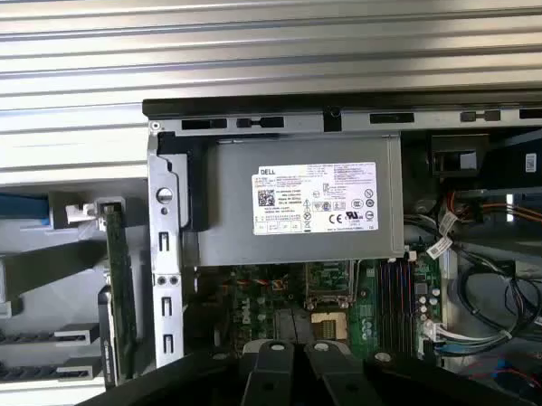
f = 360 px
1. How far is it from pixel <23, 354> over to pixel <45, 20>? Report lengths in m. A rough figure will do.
0.35 m
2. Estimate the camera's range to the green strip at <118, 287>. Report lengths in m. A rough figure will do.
0.31 m
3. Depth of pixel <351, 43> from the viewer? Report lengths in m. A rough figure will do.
0.38 m
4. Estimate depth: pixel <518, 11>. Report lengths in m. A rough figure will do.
0.38 m
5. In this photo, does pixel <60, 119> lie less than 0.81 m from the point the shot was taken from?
Yes
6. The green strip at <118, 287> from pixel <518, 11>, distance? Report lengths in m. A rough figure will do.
0.48 m
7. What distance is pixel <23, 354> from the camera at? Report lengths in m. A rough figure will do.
0.36 m
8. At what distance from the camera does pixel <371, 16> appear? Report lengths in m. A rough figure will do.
0.38 m
